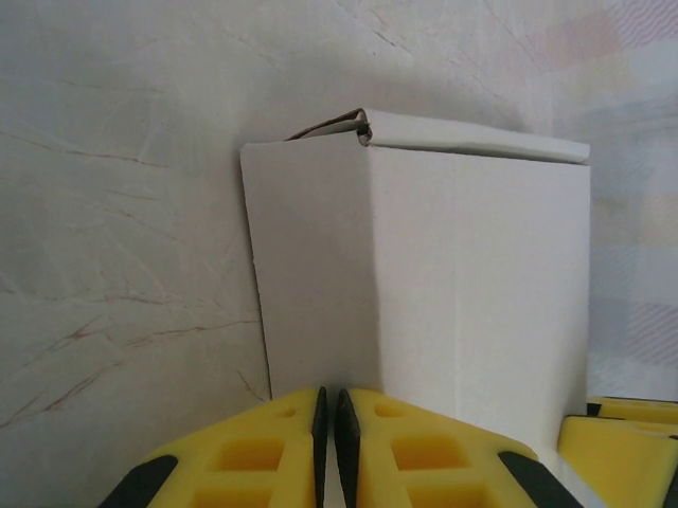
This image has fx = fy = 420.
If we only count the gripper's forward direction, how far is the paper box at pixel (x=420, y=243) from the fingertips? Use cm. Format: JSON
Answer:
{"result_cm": 1.9}
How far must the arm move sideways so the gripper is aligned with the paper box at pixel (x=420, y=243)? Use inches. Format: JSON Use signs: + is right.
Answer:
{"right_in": 0.8}
